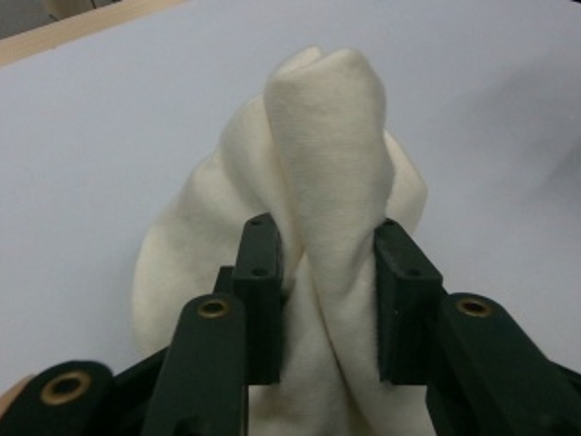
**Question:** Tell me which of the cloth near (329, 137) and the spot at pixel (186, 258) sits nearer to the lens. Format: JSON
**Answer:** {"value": "cloth near (329, 137)"}

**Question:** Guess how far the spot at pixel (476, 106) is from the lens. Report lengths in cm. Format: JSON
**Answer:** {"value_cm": 27.5}

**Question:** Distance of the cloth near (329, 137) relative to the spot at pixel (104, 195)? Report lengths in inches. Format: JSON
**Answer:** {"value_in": 6.9}

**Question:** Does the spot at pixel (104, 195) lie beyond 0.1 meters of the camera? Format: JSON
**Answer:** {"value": true}

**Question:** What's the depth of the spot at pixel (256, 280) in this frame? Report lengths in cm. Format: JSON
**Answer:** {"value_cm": 7.5}

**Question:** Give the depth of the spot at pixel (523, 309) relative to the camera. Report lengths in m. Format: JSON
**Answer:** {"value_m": 0.178}

